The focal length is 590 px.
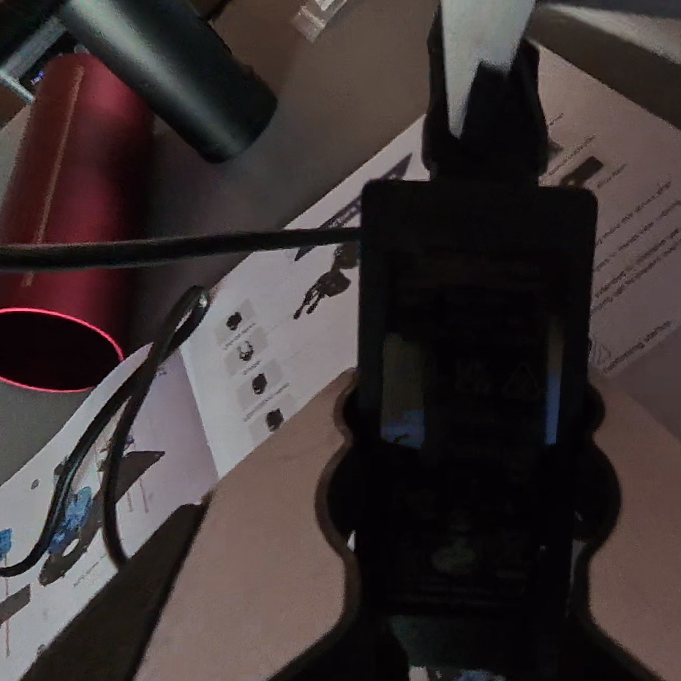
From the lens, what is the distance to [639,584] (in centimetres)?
6.6

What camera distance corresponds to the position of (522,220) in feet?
0.356

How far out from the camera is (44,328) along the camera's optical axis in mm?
356

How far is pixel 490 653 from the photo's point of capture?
0.367 feet

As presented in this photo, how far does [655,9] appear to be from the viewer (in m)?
0.132

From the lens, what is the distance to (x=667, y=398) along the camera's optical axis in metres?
0.147

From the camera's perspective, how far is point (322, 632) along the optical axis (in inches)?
2.68

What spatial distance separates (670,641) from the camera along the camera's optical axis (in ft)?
0.191

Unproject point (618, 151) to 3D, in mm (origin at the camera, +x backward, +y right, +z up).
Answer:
(-202, 99, 66)

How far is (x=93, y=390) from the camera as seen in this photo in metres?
0.328
